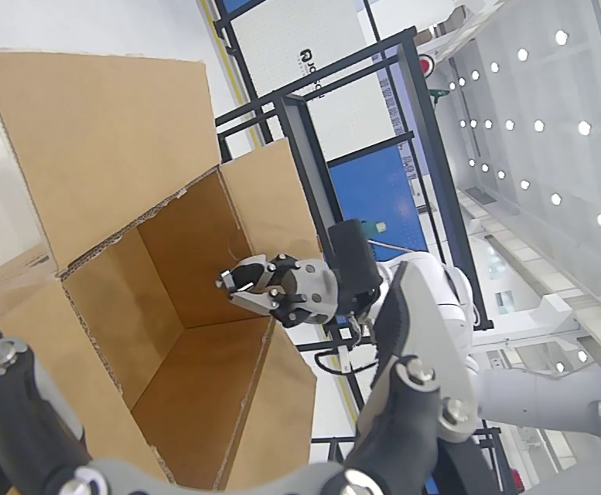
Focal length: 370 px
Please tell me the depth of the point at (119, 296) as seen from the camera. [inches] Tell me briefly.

From the lens, the point at (119, 296) is about 17.0 inches away.

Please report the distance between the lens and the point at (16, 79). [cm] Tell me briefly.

The distance from the camera to the point at (16, 79) is 16.0 centimeters.

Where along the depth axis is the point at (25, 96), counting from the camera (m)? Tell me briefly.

Seen from the camera, the point at (25, 96) lies at a depth of 0.165 meters.

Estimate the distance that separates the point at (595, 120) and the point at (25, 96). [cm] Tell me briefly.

The distance separating the point at (595, 120) and the point at (25, 96) is roughly 581.7 centimeters.

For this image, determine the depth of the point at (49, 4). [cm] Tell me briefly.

From the lens, the point at (49, 4) is about 127.3 centimeters away.

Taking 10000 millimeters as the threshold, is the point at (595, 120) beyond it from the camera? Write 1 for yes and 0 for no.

0

